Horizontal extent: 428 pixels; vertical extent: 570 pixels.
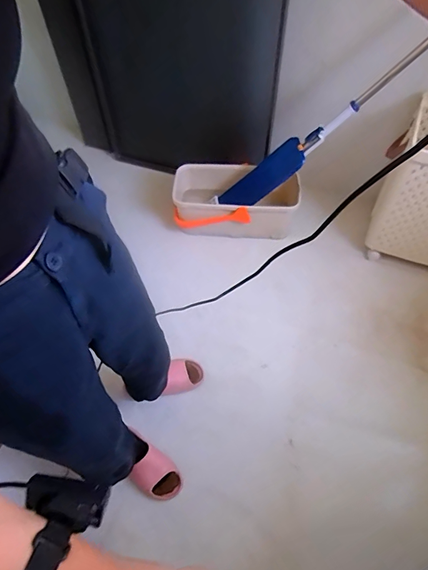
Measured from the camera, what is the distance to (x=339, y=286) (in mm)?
1432

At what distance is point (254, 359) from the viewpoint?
4.262ft

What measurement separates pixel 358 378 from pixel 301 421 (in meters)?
0.251

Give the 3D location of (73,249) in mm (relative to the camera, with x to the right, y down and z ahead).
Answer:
(-149, -36, 412)

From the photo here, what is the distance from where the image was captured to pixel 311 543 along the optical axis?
3.125 ft

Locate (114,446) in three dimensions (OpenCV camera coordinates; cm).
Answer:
(-18.5, 30.1, 69.4)

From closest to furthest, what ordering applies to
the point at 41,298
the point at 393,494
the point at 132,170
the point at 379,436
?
the point at 41,298, the point at 393,494, the point at 379,436, the point at 132,170

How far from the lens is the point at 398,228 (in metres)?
1.358

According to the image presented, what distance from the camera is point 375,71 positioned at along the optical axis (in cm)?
116.5

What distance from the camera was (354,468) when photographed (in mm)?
1072

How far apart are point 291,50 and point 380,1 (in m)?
0.324

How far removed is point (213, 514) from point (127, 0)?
1666 mm

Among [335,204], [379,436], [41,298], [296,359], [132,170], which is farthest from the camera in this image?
[132,170]

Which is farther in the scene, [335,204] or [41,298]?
[335,204]

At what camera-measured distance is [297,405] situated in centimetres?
121.2

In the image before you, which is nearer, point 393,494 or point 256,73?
point 393,494

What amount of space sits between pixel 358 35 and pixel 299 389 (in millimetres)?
1053

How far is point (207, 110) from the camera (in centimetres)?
150.9

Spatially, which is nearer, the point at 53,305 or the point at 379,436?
the point at 53,305

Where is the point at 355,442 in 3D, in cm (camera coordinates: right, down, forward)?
(42.0, 46.9, 111.8)

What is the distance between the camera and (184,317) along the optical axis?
131.5 cm

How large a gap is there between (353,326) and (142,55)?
4.077 feet

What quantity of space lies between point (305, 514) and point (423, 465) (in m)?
0.375
